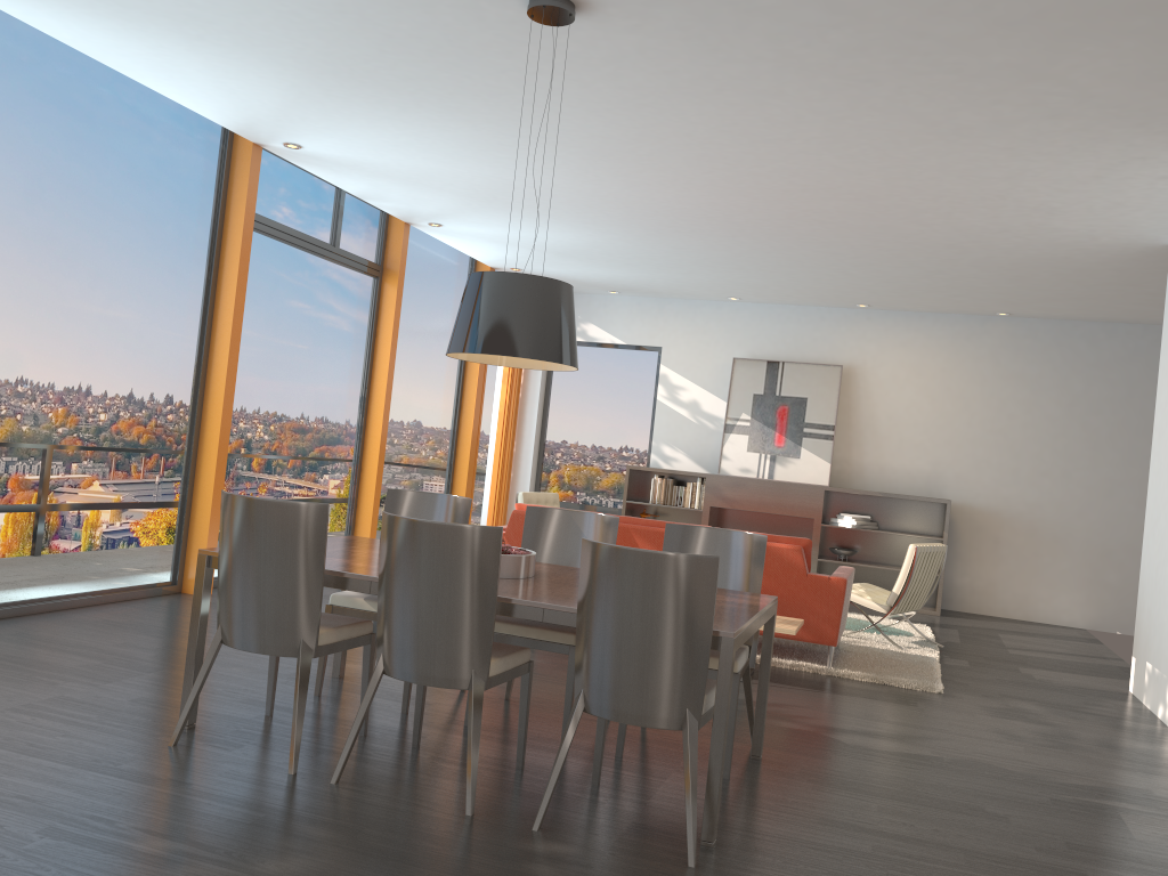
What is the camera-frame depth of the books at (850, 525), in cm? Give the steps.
Edge pixels: (830, 523), (878, 526)
Physical size across the view ~ 51.1 cm
Apparent size = sqrt((878 - 830)**2 + (526 - 523)**2) = 48 px
Focal length ~ 1010 px
Distance = focal length * physical size / apparent size = 1010 * 51.1 / 48 = 1075.2 cm
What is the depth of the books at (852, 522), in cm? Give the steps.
Edge pixels: (828, 522), (878, 525)
Physical size across the view ~ 52.1 cm
Apparent size = sqrt((878 - 828)**2 + (525 - 522)**2) = 50 px
Distance = focal length * physical size / apparent size = 1010 * 52.1 / 50 = 1052.4 cm
